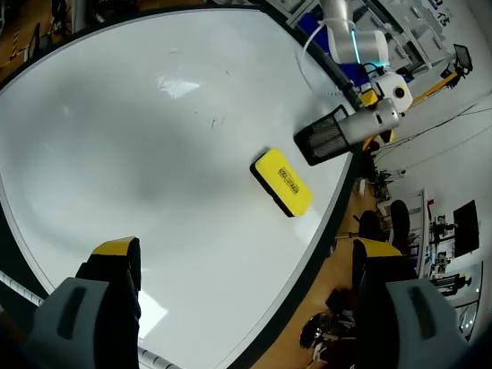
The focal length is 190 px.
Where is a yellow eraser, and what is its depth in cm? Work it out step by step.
Location: (272, 169)
Edges: (261, 155), (305, 213)
Apparent span = √((305 - 261)² + (213 - 155)²) = 73 px
Physical span ≈ 11.2 cm
Distance from the camera = focal length × physical span / apparent span = 190 × 11.2 / 73 = 29.2 cm
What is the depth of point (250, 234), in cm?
24.8
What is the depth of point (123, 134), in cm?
20.6
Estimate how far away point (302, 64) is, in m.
0.524
